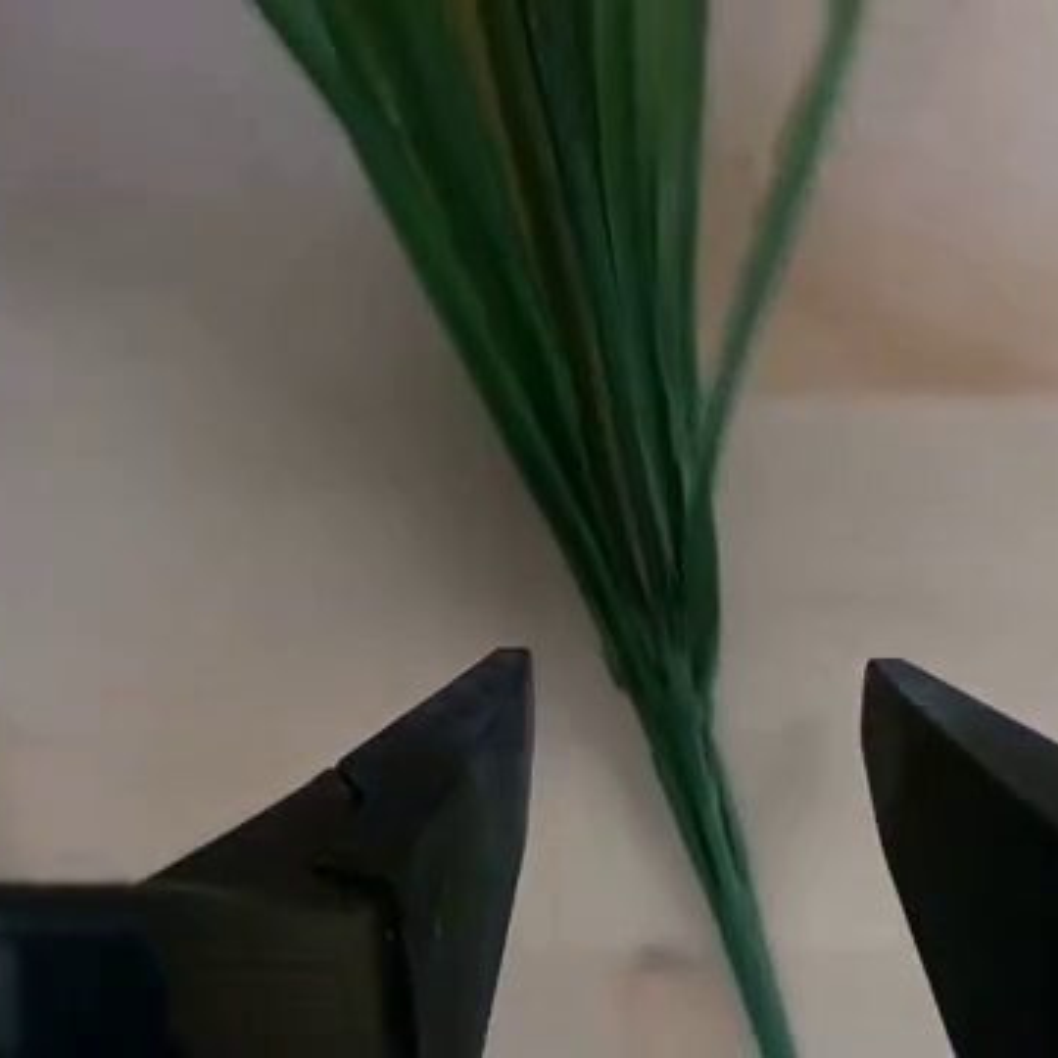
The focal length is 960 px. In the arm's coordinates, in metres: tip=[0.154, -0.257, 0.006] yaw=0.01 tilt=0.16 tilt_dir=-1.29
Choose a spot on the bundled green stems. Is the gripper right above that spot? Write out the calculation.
Bundled green stems: at (603, 415)
Where the gripper would land: (701, 652)
Gap right in the picture ~ -0.012 m
Gap up in the picture ~ 0.032 m
Picture right, in the arm's axes = (cos(yaw), sin(yaw)) = (cos(0.01), sin(0.01)) = (1.000, 0.010)
Picture up, in the arm's axes = (-sin(yaw), cos(yaw)) = (-0.010, 1.000)
Move = gap right * picture right + gap up * picture up = -0.012 * (1.000, 0.010) + 0.032 * (-0.010, 1.000) = (-0.012, 0.032) m
Goal = tip + move = (0.154, -0.257) + (-0.012, 0.032) = (0.142, -0.225) m
Distance to move = sqrt((-0.012)**2 + 0.032**2) = 0.034 m
Lined up (within 0.02 m)? 0.034 >= 0.02, so no
